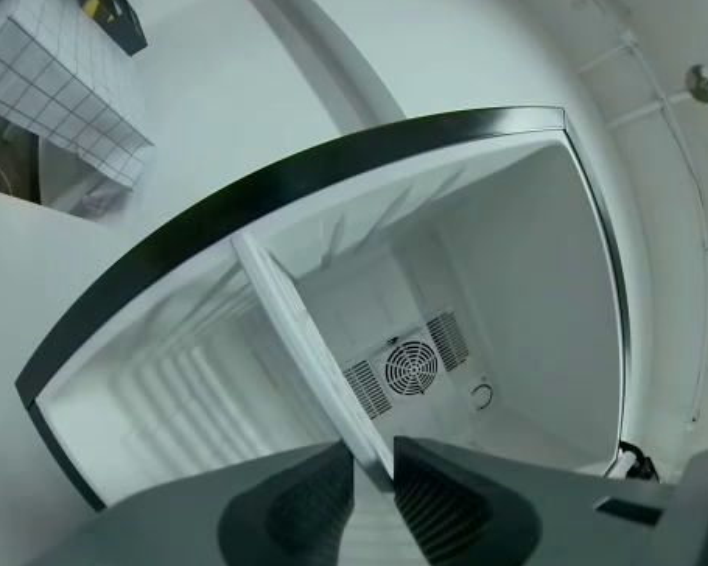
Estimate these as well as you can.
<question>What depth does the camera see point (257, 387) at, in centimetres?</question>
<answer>28.3 cm</answer>
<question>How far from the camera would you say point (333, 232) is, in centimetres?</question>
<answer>15.0 cm</answer>
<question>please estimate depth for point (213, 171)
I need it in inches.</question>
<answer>25.6 in</answer>
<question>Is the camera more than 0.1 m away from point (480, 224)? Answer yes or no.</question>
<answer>Yes</answer>
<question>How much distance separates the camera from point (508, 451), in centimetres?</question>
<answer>25.1 cm</answer>
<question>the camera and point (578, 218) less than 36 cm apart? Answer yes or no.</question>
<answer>Yes</answer>
